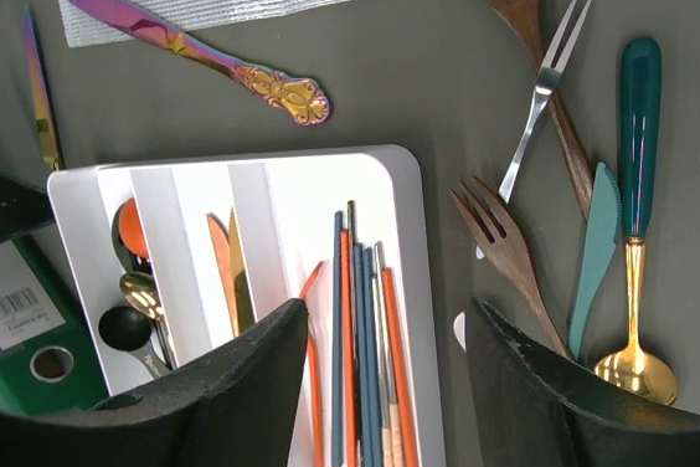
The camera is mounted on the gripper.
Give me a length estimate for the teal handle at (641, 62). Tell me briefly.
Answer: Estimated 8.4 centimetres.
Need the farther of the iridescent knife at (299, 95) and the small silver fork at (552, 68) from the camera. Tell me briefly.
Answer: The iridescent knife, it's more distant.
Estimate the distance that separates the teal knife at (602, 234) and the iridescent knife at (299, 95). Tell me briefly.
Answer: I'd say 17.5 centimetres.
